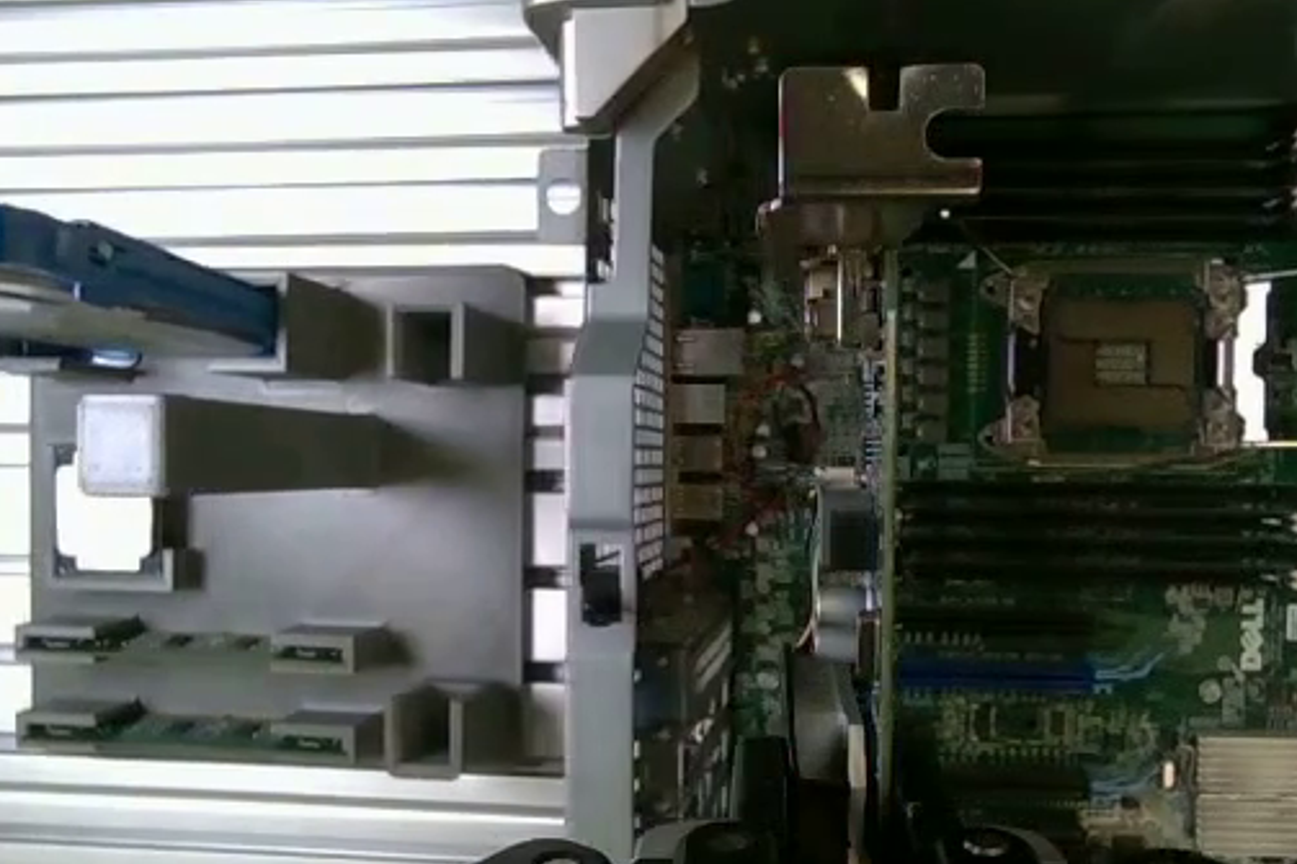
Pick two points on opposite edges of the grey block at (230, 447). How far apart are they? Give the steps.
Real span ~ 2.8 cm
Edge pixels: (230, 403), (230, 493)
Span in the image = 493 - 403 = 90 px
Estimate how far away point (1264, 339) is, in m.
0.355
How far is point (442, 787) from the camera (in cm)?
42.4
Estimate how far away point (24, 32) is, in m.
0.439
